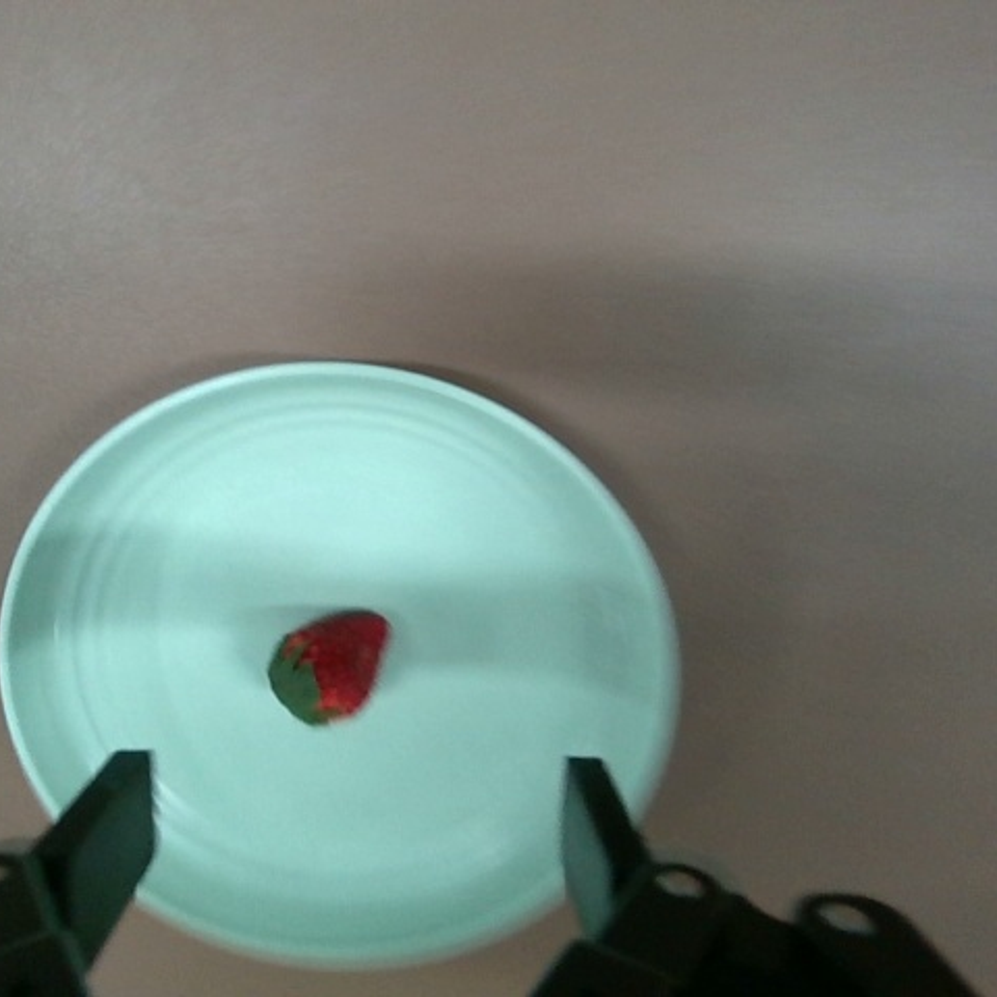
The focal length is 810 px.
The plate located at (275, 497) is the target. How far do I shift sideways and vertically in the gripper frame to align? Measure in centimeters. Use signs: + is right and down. [-2.9, -5.9]
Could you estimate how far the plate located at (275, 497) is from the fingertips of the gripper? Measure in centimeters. 10.2
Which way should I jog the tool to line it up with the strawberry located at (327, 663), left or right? left
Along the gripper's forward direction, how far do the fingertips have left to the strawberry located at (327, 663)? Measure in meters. 0.071
